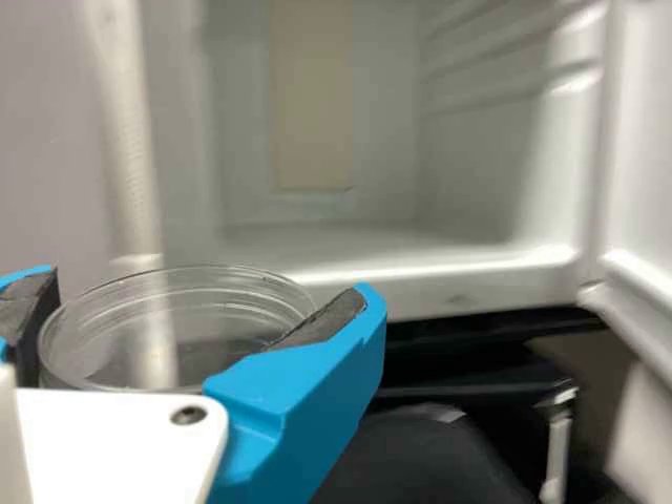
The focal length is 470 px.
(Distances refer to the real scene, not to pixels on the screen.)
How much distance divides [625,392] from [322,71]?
1.407ft

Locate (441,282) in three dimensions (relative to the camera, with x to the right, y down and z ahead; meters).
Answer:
(0.074, 0.022, 0.332)

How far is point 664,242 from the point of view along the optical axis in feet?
1.004

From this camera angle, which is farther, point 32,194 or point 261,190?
point 261,190

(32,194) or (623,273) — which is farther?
(623,273)

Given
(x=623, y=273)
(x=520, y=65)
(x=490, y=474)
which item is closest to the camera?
(x=490, y=474)

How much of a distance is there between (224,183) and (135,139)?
276mm

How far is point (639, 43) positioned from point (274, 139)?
14.07 inches

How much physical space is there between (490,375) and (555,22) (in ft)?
0.883

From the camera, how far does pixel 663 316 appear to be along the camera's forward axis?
0.991 ft

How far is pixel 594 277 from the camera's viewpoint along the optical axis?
0.360 metres

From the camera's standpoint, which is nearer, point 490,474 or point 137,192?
point 490,474

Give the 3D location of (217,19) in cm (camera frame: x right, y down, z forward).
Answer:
(-12.5, -24.6, 50.4)

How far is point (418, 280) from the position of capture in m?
0.327

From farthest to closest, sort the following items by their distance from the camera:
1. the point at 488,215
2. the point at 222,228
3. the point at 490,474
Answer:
1. the point at 222,228
2. the point at 488,215
3. the point at 490,474

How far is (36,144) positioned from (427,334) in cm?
27.2

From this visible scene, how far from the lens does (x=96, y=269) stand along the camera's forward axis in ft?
0.978

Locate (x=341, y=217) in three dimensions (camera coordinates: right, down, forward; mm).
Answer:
(8, -42, 588)

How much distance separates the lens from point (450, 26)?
0.497 m

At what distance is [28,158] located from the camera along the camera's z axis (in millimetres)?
274

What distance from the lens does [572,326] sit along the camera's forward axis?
0.358 meters

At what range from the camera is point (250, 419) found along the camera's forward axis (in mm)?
72

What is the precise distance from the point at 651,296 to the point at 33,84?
395 millimetres
